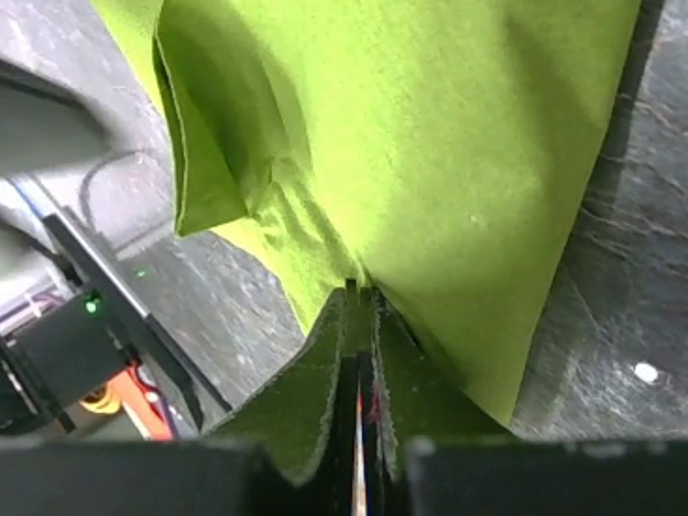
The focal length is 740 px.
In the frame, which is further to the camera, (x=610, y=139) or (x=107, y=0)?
(x=107, y=0)

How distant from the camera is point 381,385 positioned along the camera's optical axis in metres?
0.096

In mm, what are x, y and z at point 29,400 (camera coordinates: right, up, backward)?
(-196, -88, -471)

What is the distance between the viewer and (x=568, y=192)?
9.3cm

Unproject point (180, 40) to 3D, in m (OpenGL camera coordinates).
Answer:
(-0.031, 0.041, -0.136)

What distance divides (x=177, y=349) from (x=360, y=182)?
1.146 feet

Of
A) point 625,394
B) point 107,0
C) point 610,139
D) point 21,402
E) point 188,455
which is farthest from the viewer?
point 21,402

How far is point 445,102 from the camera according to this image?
0.309 ft

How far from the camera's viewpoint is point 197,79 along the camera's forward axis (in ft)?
0.467

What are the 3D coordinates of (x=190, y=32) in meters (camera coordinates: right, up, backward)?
(-0.028, 0.042, -0.134)

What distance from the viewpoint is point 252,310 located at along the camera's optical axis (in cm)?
25.4

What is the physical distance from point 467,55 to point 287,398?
0.047m

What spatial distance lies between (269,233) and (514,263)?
0.245ft

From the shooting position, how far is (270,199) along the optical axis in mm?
159

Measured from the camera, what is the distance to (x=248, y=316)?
0.863 feet

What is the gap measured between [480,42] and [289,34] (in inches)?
1.48

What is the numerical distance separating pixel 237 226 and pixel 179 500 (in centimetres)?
14.9

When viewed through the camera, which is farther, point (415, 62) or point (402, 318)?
point (402, 318)

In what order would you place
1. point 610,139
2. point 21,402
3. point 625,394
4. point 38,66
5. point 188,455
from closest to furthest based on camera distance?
point 188,455
point 610,139
point 625,394
point 38,66
point 21,402

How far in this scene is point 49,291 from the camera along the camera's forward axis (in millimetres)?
523

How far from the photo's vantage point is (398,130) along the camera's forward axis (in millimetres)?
104

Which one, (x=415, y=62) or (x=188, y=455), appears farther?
(x=415, y=62)

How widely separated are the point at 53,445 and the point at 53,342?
0.479 meters
